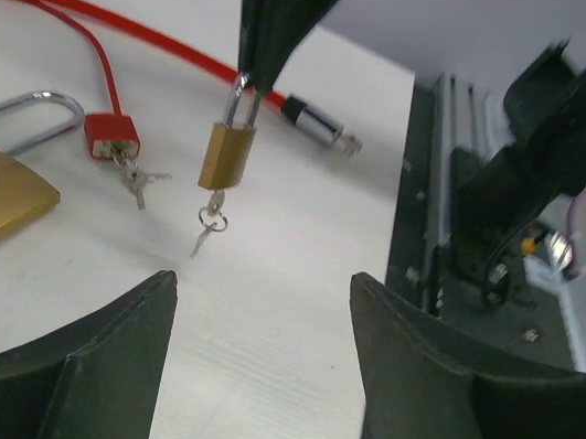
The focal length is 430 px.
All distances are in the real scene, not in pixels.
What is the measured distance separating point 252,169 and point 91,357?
0.28 m

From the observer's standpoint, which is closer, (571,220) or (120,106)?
(120,106)

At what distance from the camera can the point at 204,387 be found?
0.731 ft

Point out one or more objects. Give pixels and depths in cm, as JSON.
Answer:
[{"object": "small padlock", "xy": [228, 154], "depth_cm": 20.3}]

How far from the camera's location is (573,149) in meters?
0.32

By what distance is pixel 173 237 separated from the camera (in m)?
0.28

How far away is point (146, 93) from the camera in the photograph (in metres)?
0.37

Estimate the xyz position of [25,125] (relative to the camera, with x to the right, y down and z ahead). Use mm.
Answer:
(-189, -67, 294)

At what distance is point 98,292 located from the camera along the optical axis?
0.769 ft

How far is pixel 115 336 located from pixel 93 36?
382 millimetres

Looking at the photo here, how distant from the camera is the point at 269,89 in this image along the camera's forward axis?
20.9cm

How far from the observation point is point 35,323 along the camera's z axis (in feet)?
0.69

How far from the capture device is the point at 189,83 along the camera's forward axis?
40.0cm

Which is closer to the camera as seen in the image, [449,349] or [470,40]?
[449,349]

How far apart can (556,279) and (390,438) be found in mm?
373

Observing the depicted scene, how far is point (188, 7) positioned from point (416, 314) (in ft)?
1.66

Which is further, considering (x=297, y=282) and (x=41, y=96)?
(x=41, y=96)

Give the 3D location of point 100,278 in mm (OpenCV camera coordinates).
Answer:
(-111, 34, 240)
